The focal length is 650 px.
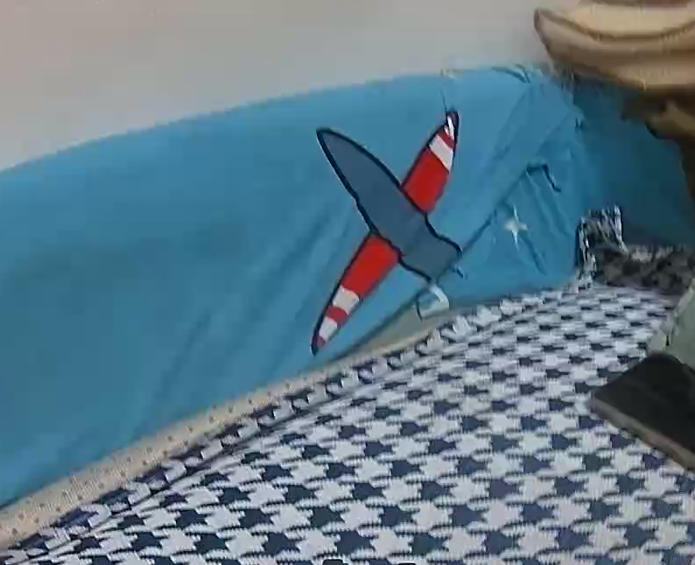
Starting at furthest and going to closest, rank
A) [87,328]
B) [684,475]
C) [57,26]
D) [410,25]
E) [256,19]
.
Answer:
[410,25]
[256,19]
[57,26]
[87,328]
[684,475]

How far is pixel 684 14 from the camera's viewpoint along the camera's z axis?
0.427m

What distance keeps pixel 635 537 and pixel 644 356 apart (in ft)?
0.515

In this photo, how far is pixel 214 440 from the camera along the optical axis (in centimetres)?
33.3

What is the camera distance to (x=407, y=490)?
28.4 centimetres

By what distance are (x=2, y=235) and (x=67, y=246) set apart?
35 millimetres

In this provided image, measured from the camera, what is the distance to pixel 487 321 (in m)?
0.437

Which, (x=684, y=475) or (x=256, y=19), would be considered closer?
(x=684, y=475)

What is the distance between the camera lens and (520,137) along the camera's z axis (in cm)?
49.4

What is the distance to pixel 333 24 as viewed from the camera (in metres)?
0.470

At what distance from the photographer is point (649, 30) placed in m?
0.443

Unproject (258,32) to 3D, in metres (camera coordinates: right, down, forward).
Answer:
(-0.063, -0.181, 0.440)

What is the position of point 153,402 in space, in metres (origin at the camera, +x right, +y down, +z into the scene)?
(-0.103, 0.061, 0.330)

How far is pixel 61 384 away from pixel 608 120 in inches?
17.86

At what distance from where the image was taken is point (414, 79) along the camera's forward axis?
0.472 metres

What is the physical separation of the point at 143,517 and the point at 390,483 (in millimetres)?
119

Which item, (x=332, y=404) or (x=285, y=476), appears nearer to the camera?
(x=285, y=476)

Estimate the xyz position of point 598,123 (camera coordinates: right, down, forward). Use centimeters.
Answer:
(20.8, -14.3, 51.5)

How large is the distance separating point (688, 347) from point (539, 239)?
182 mm

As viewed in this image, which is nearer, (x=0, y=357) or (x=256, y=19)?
(x=0, y=357)

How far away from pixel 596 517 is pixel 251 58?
1.195 feet

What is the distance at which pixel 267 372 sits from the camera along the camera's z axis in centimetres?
36.9

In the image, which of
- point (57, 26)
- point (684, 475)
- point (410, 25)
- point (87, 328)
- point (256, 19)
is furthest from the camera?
point (410, 25)
